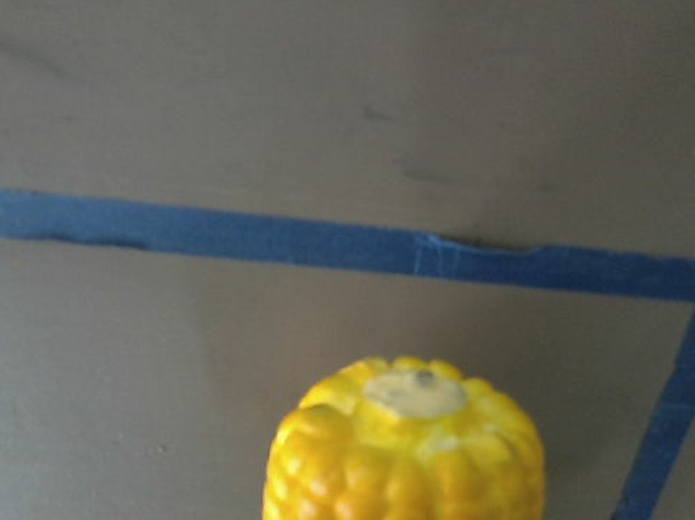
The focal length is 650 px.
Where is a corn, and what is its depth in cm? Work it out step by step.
Position in the image: (405, 486)
Opposite edges: (262, 511), (542, 511)
Size in pixels = 542 - 262 = 280 px
Physical size ≈ 4.8 cm
Distance from the camera = focal length × physical size / size in pixels = 650 × 4.8 / 280 = 11.1 cm
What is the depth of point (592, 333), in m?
0.140
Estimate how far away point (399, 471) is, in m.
0.104
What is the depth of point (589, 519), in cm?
16.4
